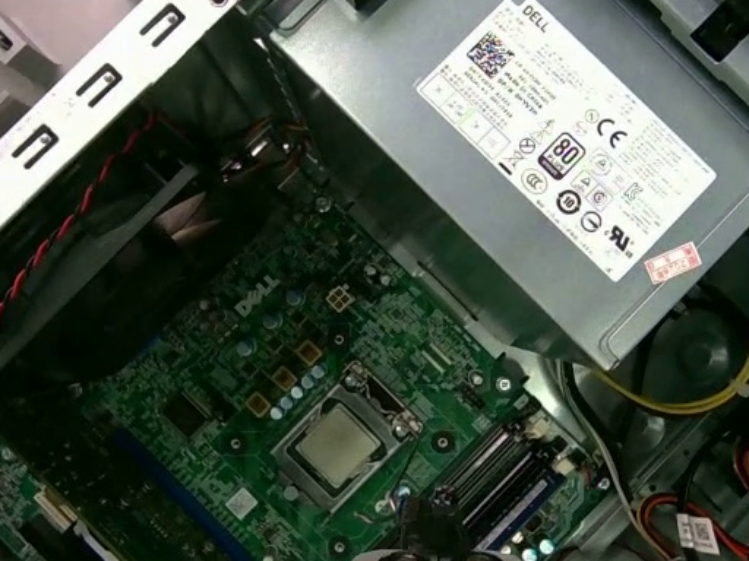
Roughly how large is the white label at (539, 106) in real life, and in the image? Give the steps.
Actual size ~ 7.7 cm
Edges: (469, 38), (667, 230)
Apparent size = sqrt((667 - 469)**2 + (230 - 38)**2) = 276 px
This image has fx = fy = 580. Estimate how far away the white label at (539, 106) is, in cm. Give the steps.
Depth = focal length * actual size / apparent size = 580 * 7.7 / 276 = 16.2 cm
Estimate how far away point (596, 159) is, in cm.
16.1
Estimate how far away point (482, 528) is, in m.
0.28
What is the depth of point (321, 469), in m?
0.29
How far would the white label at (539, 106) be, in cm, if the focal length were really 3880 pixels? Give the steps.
Depth = focal length * actual size / apparent size = 3880 * 7.7 / 276 = 108.2 cm
